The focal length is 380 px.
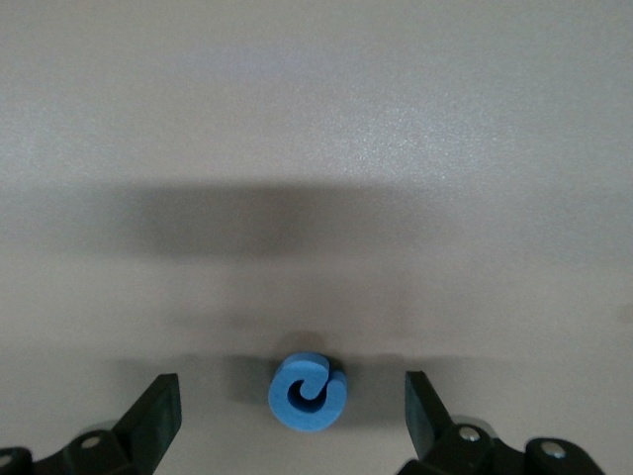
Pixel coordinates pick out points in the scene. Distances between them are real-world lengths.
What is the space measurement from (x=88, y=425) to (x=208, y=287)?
8.8 centimetres

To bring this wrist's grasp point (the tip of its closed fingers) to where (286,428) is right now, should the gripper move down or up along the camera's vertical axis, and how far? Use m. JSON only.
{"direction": "down", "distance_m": 0.025}

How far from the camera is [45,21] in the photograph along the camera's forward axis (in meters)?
0.145

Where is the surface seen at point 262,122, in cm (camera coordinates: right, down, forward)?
(-2.2, -4.5, 14.8)

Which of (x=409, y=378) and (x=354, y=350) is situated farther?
(x=354, y=350)

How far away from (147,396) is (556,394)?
16.3 centimetres

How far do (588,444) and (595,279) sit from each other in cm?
7.4

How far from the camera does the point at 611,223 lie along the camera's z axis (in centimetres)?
15.0

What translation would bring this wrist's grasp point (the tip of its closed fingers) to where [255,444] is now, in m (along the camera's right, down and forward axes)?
(-0.018, 0.033, 0.007)

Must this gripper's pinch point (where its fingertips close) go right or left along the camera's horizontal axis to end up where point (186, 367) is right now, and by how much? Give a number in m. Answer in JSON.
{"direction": "left", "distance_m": 0.047}

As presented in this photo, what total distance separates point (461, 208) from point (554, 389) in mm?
89

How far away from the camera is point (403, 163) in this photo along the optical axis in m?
0.149

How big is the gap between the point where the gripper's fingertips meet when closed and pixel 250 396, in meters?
0.021

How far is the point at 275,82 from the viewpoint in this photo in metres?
0.146

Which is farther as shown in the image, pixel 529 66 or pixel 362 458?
pixel 362 458

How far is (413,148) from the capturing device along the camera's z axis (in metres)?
0.148

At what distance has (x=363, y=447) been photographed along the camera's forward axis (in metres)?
0.169

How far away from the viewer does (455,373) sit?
0.162 m

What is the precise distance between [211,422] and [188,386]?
0.019 metres

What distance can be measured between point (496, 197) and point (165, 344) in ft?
0.492

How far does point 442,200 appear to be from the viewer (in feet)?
0.494

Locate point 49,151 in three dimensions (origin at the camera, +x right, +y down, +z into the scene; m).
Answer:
(-0.109, -0.035, 0.153)

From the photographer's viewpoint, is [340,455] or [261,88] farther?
[340,455]

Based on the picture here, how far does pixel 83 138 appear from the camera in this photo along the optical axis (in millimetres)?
152

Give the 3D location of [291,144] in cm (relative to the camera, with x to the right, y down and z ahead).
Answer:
(-1.1, -3.7, 14.9)
